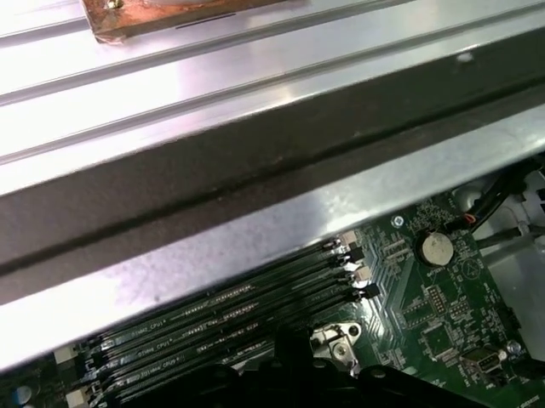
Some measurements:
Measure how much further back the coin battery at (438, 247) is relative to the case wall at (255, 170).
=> 15.9 cm.
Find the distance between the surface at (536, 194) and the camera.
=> 23.2 cm.
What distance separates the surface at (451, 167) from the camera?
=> 4.9 cm.
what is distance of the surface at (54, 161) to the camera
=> 20.4 cm.
